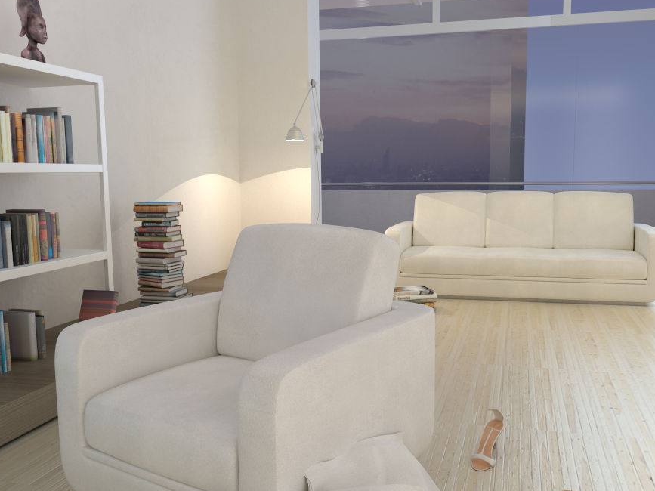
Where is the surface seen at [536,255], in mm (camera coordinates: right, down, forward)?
(1656, 81, 5261)

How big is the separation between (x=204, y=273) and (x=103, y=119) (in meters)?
2.36

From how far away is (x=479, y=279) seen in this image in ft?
17.6

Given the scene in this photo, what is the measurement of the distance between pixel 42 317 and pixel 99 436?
4.70 ft

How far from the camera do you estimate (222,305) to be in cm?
246

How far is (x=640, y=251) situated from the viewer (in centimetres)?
532

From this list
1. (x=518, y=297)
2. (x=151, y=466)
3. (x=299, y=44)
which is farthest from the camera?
(x=299, y=44)

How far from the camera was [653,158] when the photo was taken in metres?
7.79

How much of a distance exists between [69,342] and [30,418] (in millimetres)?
879

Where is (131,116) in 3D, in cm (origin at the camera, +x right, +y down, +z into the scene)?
(-135, -89, 467)

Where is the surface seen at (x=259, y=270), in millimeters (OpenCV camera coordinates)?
(-242, 90, 2394)

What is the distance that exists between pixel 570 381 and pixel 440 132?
37.5 ft

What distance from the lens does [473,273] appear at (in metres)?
5.38

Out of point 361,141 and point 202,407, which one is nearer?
point 202,407

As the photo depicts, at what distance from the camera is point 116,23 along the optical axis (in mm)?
4494

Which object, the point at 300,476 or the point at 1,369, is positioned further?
the point at 1,369

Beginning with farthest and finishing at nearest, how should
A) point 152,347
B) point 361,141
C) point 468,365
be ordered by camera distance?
point 361,141, point 468,365, point 152,347

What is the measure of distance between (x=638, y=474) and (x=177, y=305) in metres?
1.70

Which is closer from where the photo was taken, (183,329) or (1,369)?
(183,329)

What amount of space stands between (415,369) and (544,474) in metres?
0.63

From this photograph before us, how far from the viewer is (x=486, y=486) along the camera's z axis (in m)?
2.20

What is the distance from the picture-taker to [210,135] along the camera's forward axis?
5.85 metres

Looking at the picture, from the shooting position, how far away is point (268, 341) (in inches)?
90.7
